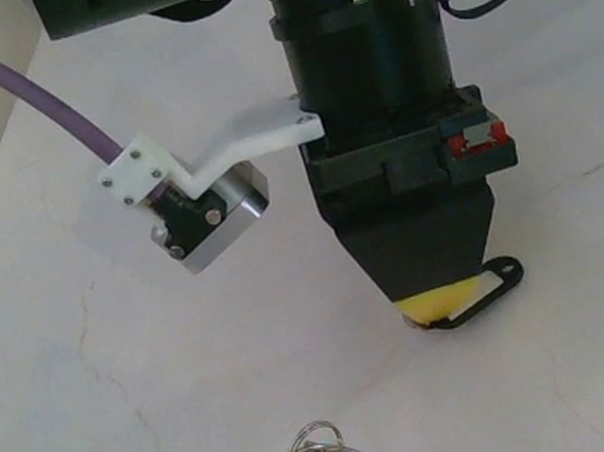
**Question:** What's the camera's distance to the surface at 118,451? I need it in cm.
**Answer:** 40.1cm

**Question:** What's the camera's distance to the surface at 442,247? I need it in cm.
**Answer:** 25.2cm

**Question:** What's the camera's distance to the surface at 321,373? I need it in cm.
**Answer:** 33.6cm

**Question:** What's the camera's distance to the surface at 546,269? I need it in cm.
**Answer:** 28.7cm

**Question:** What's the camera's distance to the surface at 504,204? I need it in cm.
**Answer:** 31.6cm

